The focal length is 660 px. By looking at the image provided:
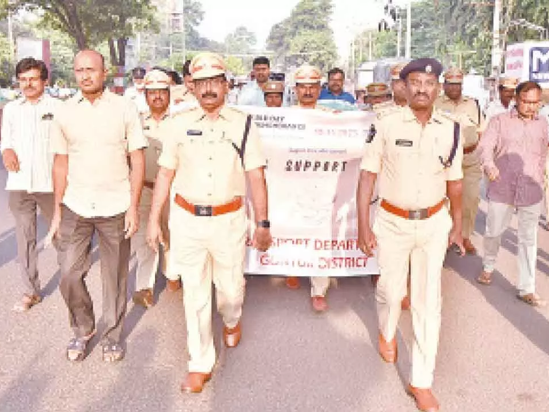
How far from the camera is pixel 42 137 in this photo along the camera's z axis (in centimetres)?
529

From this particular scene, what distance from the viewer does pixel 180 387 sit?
400cm

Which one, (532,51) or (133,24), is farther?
(133,24)

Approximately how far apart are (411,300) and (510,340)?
130 cm

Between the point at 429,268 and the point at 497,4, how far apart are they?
3502 cm

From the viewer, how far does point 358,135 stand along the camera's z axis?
19.0ft

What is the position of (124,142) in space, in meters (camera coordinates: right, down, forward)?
(-0.98, -0.41, 4.29)

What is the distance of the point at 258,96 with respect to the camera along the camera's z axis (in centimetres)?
856

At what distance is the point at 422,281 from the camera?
12.8ft

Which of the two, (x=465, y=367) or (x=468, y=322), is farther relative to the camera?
(x=468, y=322)

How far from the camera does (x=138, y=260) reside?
575 cm

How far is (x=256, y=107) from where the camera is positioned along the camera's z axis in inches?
230

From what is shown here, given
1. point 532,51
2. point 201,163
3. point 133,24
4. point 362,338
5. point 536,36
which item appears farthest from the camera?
point 536,36

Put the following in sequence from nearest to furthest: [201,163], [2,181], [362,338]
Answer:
[201,163]
[362,338]
[2,181]

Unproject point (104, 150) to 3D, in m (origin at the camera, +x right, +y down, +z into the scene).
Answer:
(-1.08, -0.36, 4.20)

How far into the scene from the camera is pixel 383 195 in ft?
13.3

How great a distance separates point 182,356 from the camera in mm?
4493

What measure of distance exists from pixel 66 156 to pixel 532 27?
41664 mm

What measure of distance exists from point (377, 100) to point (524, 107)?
2.09 metres

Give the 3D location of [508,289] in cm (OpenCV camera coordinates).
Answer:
(216, 78, 613)

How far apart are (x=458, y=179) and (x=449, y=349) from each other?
4.41ft

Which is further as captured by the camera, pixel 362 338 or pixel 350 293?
pixel 350 293

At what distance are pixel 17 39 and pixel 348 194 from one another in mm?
17554
